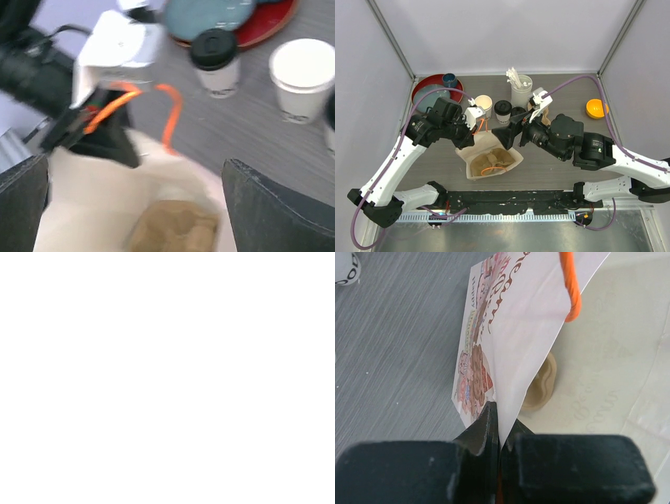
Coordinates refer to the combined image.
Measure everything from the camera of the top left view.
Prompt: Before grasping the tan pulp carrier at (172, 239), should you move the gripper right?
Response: yep

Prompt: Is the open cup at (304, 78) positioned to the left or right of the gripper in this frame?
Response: right

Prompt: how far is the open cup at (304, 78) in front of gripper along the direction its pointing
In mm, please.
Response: 275 mm

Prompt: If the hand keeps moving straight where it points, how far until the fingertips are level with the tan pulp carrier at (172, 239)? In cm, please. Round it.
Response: 9 cm

